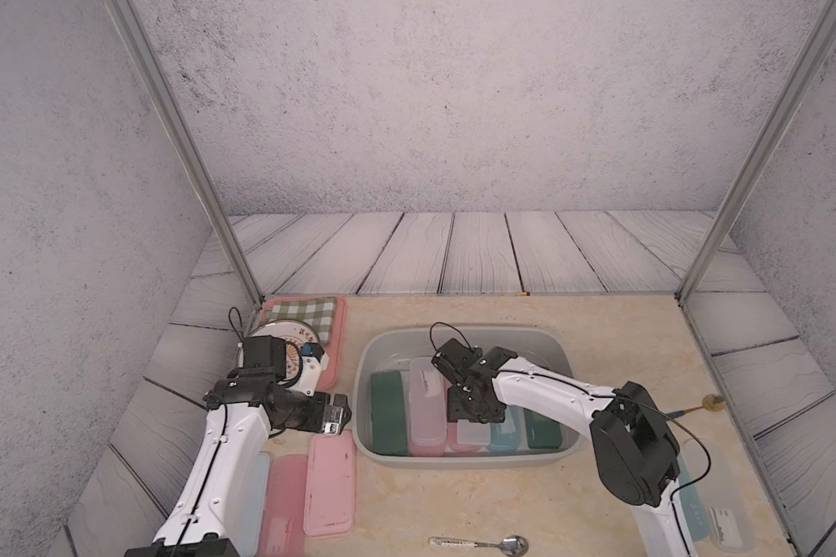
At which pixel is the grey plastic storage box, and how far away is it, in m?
(394, 410), 0.965 m
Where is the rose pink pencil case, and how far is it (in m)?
(283, 533), 0.824 m
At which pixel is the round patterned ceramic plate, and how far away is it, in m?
(294, 333), 1.121 m
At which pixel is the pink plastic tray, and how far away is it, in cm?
(333, 351), 111.0 cm
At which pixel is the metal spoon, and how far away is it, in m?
(516, 546), 0.796 m
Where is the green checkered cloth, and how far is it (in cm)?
(317, 312), 118.5 cm
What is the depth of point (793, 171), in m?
0.882
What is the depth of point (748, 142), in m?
0.945
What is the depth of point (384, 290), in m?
1.259
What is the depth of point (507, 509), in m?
0.868
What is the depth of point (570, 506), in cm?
86.6
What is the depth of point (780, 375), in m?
0.920
